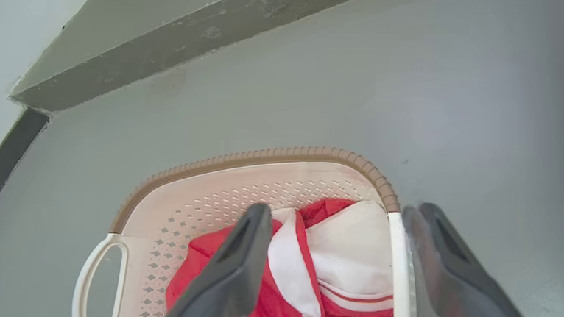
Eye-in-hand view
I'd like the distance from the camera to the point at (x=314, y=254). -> 33.0cm
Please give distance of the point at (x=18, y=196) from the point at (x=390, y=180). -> 74.8cm
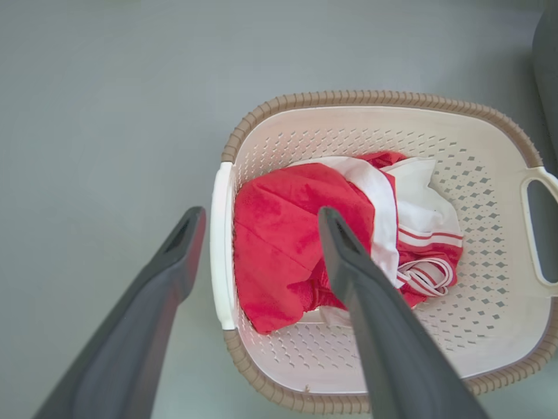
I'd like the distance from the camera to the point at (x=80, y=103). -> 30.8cm
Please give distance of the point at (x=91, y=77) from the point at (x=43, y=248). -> 20.6cm
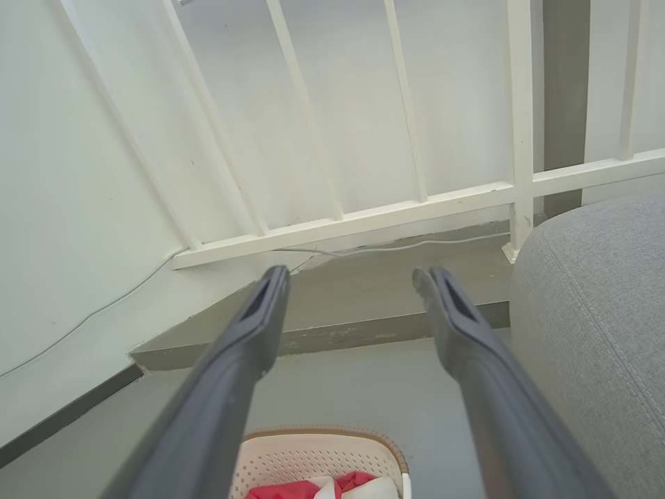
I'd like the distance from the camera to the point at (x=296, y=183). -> 103.0cm
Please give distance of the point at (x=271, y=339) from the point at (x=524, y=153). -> 72.3cm
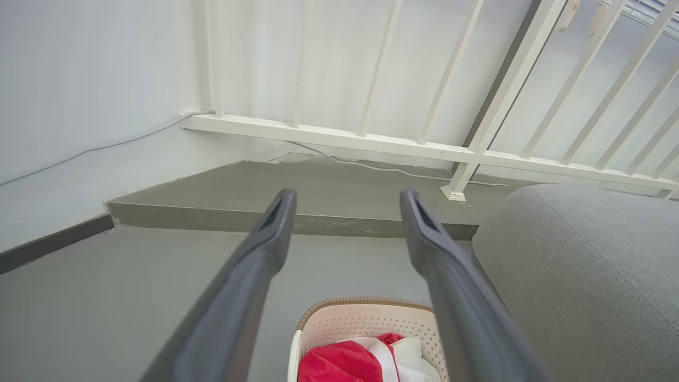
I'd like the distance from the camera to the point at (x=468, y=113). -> 104.8cm
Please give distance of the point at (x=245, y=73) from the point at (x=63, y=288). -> 64.1cm
